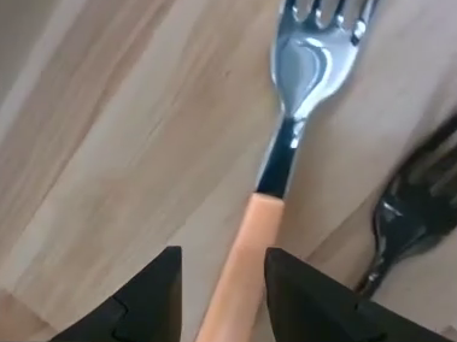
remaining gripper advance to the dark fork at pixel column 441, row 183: 0.9 centimeters
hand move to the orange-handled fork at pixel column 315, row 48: 2.5 centimeters to the right, then 5.7 centimeters up, then 1.8 centimeters forward
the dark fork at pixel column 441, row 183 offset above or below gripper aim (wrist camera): 2.1 centimeters up
